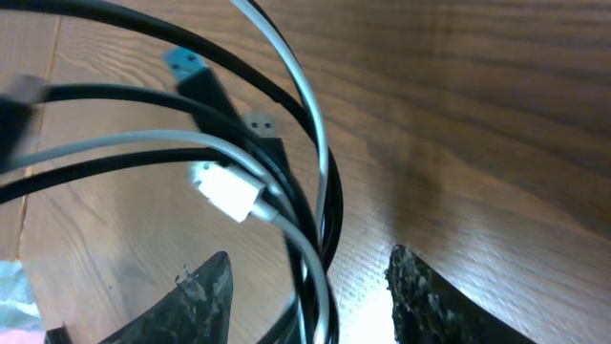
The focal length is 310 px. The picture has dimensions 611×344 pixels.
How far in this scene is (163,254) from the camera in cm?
30.1

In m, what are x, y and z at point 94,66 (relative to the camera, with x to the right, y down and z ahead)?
(-0.320, -0.160, 0.473)

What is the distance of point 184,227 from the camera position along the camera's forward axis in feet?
0.925

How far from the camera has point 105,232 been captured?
15.60 inches

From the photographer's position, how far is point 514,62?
13.3 cm

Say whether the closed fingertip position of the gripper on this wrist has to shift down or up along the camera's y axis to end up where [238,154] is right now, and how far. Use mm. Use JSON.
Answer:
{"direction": "up", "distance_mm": 40}

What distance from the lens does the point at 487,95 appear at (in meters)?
0.139

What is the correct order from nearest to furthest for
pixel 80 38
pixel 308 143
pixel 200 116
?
pixel 200 116
pixel 308 143
pixel 80 38

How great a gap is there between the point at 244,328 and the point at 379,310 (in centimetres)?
11.1

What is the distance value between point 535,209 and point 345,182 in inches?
3.55

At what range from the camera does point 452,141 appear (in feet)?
0.479

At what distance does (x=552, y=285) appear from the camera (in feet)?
0.392

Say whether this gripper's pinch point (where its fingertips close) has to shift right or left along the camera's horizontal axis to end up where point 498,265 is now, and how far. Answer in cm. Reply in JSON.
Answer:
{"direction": "right", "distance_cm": 8.4}

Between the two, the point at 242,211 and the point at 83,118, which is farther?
the point at 83,118

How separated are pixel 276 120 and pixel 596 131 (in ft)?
0.548

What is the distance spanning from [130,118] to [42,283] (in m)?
0.422

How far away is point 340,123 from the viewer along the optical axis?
187 mm

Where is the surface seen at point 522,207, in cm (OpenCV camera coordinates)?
(9.1, 1.5, 12.7)

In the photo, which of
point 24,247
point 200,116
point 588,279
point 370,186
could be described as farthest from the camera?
point 24,247

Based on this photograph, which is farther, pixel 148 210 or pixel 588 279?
pixel 148 210

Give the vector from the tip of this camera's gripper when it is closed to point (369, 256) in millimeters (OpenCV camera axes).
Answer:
(37, 12, 73)

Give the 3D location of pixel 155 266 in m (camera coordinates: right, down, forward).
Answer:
(-0.148, 0.096, 0.310)

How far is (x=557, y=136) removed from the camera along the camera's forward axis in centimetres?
12.2

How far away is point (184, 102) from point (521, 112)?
13.4 cm

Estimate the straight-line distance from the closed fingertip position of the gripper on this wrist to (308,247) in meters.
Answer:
0.012

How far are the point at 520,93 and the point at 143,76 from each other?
37.0 centimetres

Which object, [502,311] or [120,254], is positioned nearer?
[502,311]
